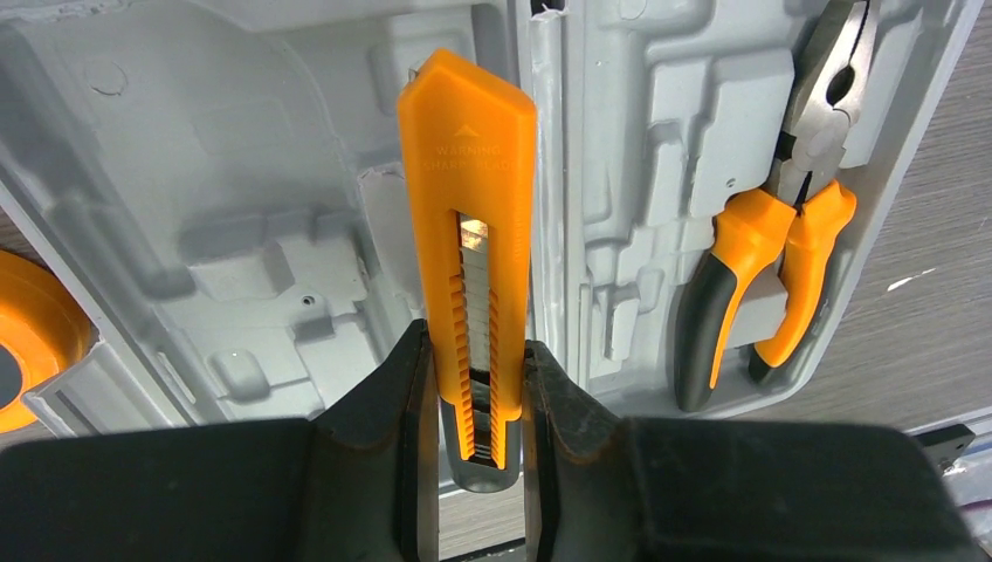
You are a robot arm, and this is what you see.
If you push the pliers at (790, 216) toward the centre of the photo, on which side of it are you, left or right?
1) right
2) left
1) right

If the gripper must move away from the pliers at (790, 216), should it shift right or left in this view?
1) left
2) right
1) left

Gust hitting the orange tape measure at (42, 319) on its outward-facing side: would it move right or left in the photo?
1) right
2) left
1) right

